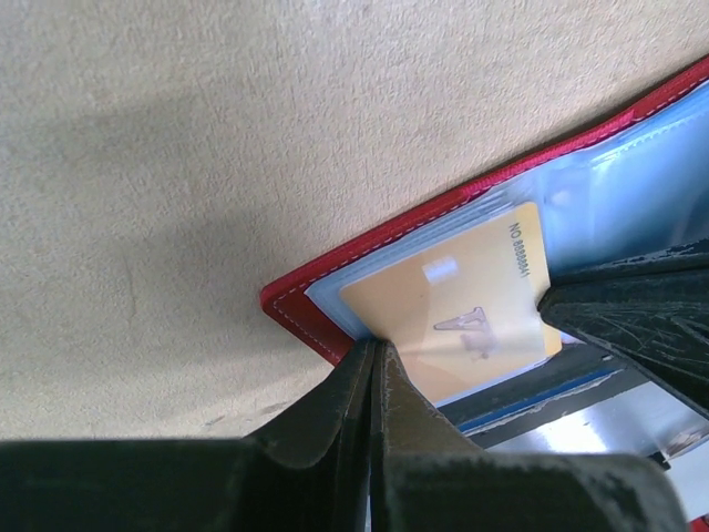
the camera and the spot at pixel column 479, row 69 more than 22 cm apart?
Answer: No.
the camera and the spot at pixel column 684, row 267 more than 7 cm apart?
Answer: Yes.
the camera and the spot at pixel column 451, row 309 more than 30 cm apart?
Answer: No.
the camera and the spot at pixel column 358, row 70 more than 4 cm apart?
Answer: Yes.
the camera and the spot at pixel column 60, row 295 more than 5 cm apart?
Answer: Yes.
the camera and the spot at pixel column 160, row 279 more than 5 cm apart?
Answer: Yes.
